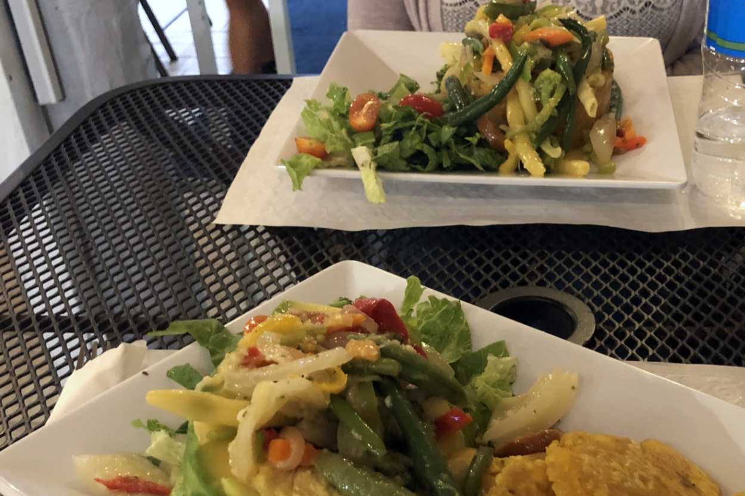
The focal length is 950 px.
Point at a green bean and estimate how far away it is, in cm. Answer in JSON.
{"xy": [438, 480], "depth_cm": 33.2}
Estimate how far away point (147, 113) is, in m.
0.655
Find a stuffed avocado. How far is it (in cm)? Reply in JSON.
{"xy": [333, 446], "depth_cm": 34.1}
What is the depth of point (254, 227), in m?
0.543
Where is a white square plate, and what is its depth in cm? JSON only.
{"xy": [423, 62], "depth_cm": 70.8}
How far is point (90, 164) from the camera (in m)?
0.591
